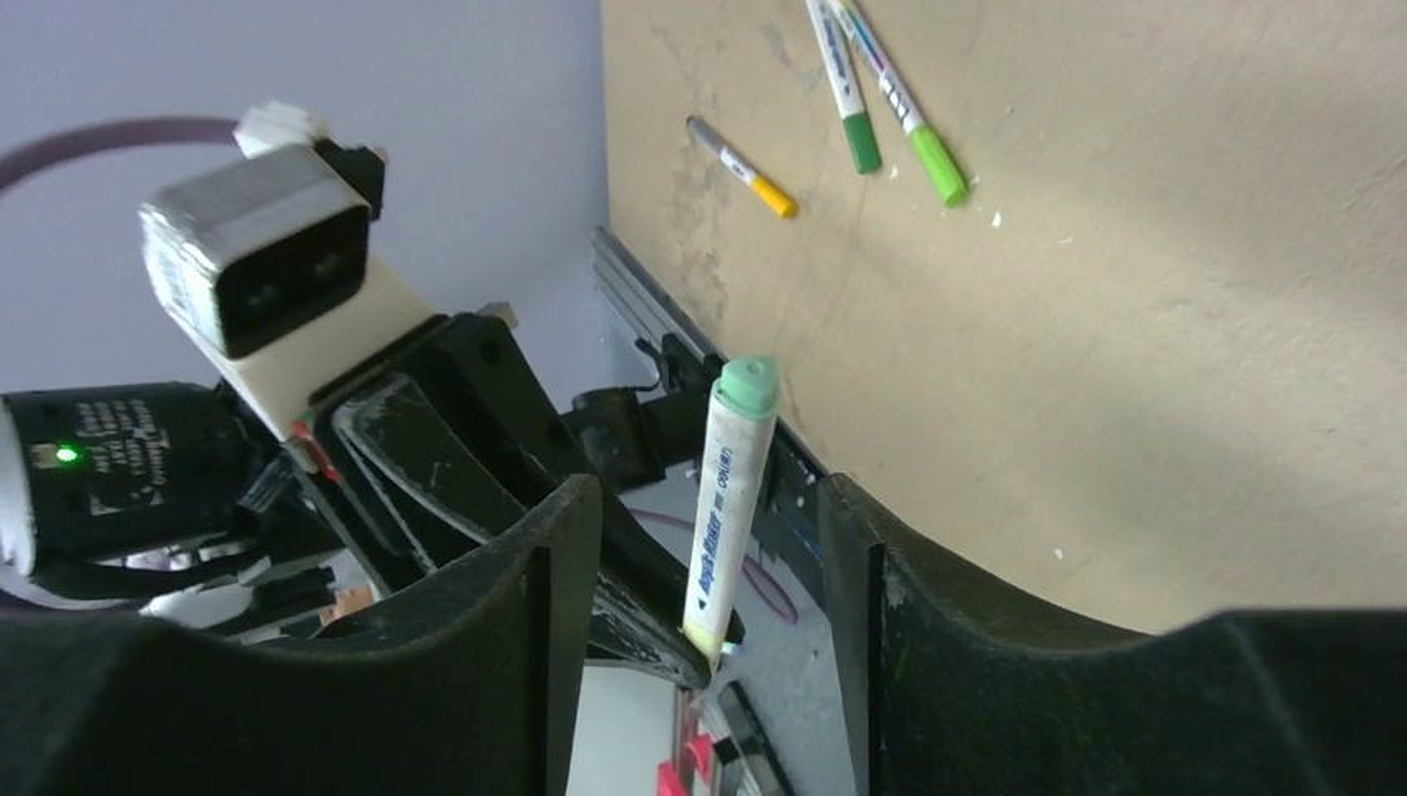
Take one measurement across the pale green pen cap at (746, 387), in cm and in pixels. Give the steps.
Real span ≈ 1.1 cm
Endpoints: (746, 357), (746, 417)
Span in the image = 417 - 357 = 60 px
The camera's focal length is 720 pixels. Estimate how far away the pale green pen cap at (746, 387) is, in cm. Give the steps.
Distance = focal length × real span / span in the image = 720 × 1.1 / 60 = 13.2 cm
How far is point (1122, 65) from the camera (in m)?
0.26
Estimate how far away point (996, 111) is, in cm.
31.1
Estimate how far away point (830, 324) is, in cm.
47.0
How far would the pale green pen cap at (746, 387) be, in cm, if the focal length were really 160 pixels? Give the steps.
Distance = focal length × real span / span in the image = 160 × 1.1 / 60 = 2.9 cm
